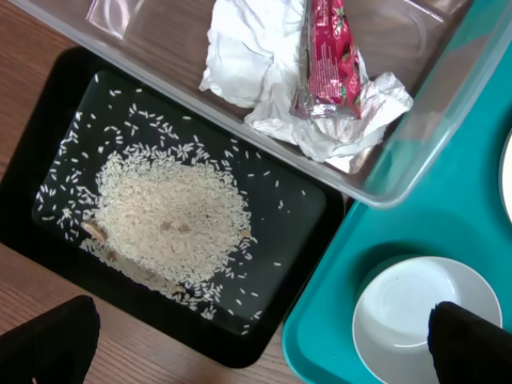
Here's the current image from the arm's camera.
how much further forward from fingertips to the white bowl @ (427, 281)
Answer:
18.3 cm
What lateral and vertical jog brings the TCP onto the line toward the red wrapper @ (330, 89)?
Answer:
Right by 4.8 cm, up by 2.8 cm
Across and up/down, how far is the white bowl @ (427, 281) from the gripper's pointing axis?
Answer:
Right by 15.1 cm, down by 14.3 cm
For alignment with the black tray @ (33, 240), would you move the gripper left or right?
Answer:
Left
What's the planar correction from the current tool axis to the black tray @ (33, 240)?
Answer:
Left by 22.3 cm, down by 11.3 cm
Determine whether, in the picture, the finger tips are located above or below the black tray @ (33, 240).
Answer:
Below
